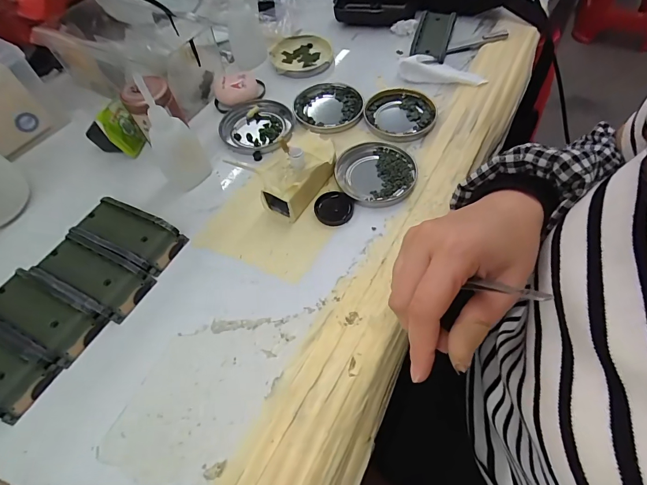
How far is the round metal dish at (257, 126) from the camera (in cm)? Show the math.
Edges: (218, 126), (293, 126)
Real span ~ 8.3 cm
Apparent span = 293 - 218 = 75 px
Focal length ~ 370 px
Depth = focal length * real span / apparent span = 370 * 8.3 / 75 = 40.9 cm
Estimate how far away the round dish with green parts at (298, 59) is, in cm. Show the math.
Edges: (270, 56), (333, 56)
Real span ~ 8.2 cm
Apparent span = 333 - 270 = 63 px
Depth = focal length * real span / apparent span = 370 * 8.2 / 63 = 48.2 cm
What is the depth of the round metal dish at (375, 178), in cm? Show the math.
Edges: (334, 174), (417, 174)
Real span ~ 8.3 cm
Apparent span = 417 - 334 = 83 px
Depth = focal length * real span / apparent span = 370 * 8.3 / 83 = 37.0 cm
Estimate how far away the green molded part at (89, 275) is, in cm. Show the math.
Edges: (56, 247), (136, 304)
Real span ~ 8.2 cm
Apparent span = sqrt((136 - 56)**2 + (304 - 247)**2) = 98 px
Depth = focal length * real span / apparent span = 370 * 8.2 / 98 = 31.0 cm
